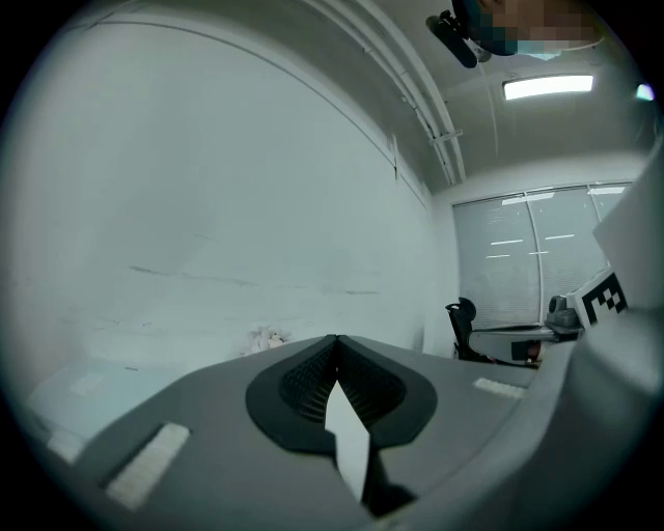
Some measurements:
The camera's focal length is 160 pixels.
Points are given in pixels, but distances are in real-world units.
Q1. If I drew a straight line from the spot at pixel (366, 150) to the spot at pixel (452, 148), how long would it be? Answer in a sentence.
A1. In the real scene, the spot at pixel (366, 150) and the spot at pixel (452, 148) are separated by 52.3 in, point to point.

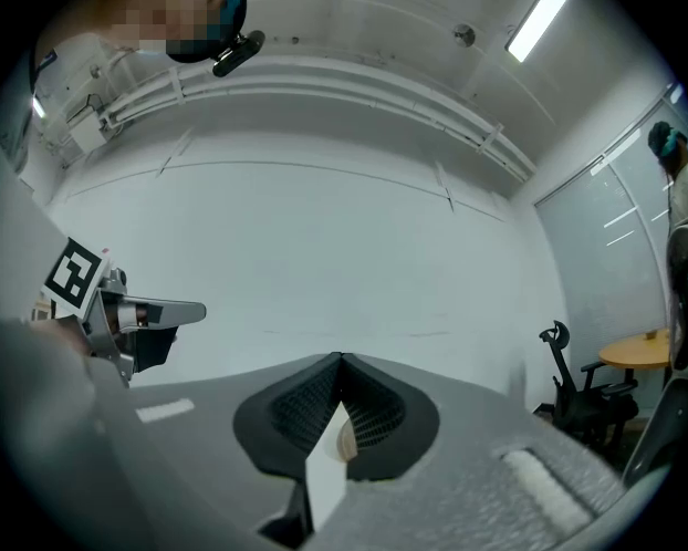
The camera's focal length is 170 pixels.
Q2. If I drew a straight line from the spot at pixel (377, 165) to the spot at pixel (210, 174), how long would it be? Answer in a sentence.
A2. In the real scene, the spot at pixel (377, 165) and the spot at pixel (210, 174) are separated by 48.8 in, point to point.

